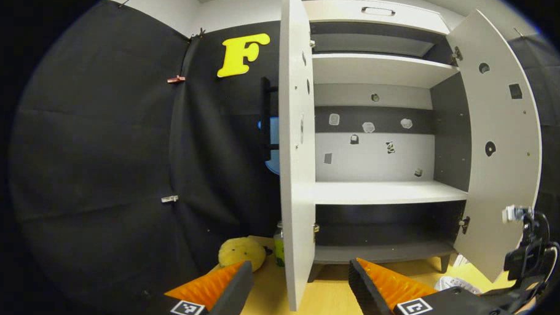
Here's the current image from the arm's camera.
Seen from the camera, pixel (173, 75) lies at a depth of 916 mm.
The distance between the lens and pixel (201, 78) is 985 mm.
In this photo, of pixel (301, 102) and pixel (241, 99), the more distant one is pixel (241, 99).
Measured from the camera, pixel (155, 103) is 816 mm away.
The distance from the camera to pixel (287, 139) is 248 mm.
